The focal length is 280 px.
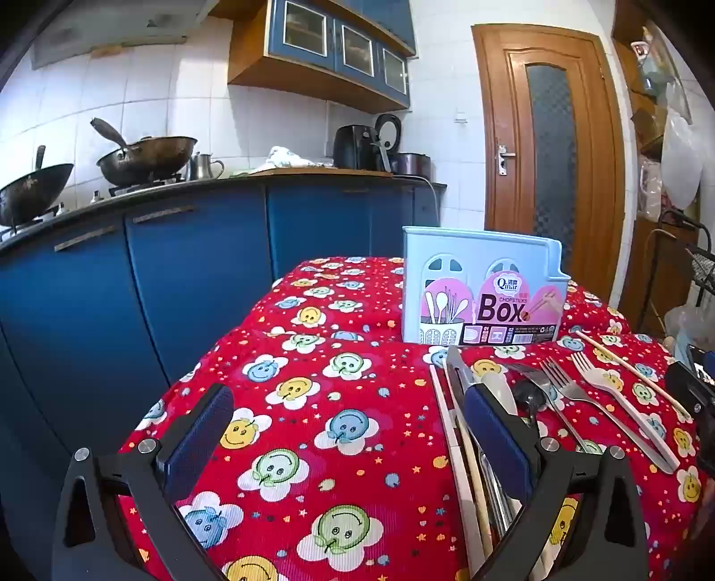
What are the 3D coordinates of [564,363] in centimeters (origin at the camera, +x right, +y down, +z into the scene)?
(20.3, 5.4, 20.2)

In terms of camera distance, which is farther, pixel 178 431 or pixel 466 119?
pixel 466 119

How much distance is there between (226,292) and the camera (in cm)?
66.0

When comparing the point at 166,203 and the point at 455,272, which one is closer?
the point at 455,272

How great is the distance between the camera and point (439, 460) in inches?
5.51

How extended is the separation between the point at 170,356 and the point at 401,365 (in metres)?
0.594

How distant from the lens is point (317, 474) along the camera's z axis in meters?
0.137

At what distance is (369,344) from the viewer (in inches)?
10.47

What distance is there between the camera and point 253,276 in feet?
2.346

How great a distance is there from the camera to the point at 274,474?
0.135 m

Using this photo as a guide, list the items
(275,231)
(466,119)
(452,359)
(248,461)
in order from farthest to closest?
(466,119), (275,231), (452,359), (248,461)

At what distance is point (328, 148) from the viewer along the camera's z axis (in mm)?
1403

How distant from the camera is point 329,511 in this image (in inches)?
4.47

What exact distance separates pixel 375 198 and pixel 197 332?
0.815 metres

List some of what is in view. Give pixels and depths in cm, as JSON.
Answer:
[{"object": "knife", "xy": [461, 368], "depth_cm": 20.6}, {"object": "blue kitchen counter", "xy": [179, 250], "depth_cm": 53.1}, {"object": "red flowered tablecloth", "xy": [313, 402], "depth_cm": 19.1}]

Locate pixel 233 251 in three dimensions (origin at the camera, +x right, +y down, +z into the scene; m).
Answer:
(-0.300, -0.138, 0.645)

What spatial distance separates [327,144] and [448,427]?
1.603 metres

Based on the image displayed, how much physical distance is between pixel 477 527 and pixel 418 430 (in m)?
0.080
